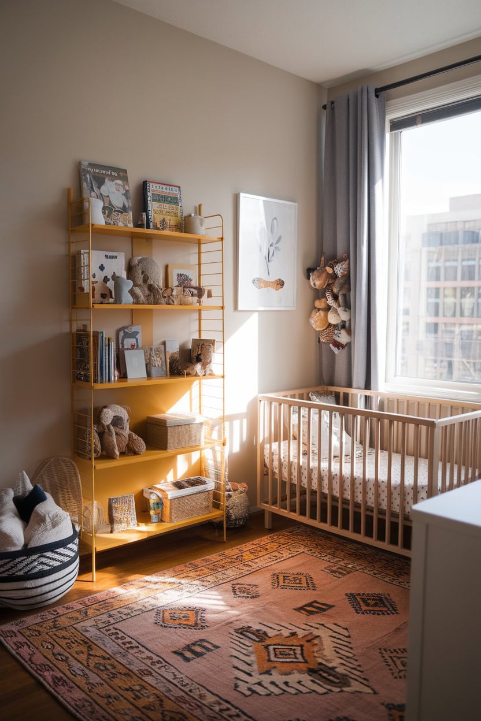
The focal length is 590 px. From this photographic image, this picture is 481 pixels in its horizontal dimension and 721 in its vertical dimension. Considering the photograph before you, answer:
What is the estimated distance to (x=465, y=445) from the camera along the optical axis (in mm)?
2824

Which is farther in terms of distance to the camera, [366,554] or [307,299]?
[307,299]

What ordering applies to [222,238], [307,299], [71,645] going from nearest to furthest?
[71,645]
[222,238]
[307,299]

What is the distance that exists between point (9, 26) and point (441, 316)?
8.49ft

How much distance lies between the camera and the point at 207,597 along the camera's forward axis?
2.47 metres

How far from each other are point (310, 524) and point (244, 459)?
0.63 m

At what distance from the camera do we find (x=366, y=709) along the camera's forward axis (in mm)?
1763

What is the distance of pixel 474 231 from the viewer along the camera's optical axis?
3.27 meters

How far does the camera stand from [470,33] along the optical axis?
310 centimetres

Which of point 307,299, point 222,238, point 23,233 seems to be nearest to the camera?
point 23,233

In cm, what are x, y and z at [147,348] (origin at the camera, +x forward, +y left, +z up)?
(303, 47, 6)

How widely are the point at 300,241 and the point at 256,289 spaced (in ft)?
1.73

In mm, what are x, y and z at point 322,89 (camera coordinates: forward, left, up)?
(3895, -536, 1778)

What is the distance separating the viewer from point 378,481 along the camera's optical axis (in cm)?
282

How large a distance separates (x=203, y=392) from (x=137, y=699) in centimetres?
176

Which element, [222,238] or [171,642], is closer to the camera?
[171,642]

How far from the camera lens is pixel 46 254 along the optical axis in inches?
105

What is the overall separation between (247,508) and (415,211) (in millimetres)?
2008

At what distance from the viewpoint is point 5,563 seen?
2.22 meters

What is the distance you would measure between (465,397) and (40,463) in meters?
2.23

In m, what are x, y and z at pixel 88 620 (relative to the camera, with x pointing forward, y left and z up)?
(2.27, 0.58, -0.99)

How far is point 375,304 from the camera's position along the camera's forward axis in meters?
3.56
